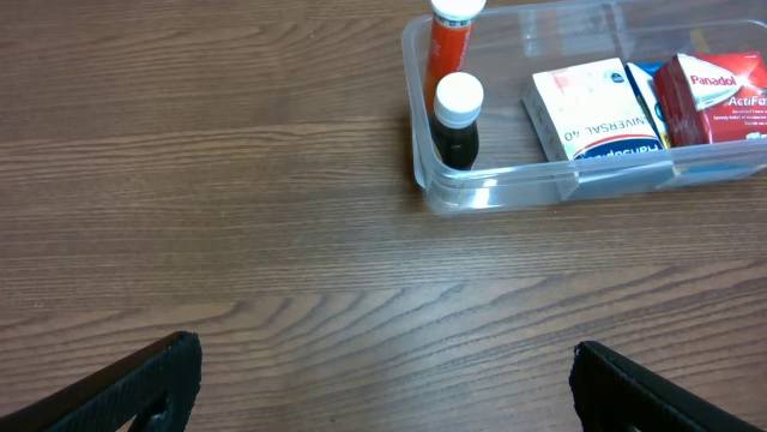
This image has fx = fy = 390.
Distance and direction, both horizontal and vertical, from the gripper's aim to the container near <533, 37>? Tell me briefly. Answer: 11.8cm to the right and 6.5cm up, then it's aligned.
Could you tell me the side and height adjustment to line the gripper up with the white cap near <459, 96>? Tell me briefly. Answer: Just 4.6cm to the right and 3.3cm up.
Teleop check — nudging the hand 48cm forward, would it still be short of the container near <533, 37>? (yes/no) Answer: No
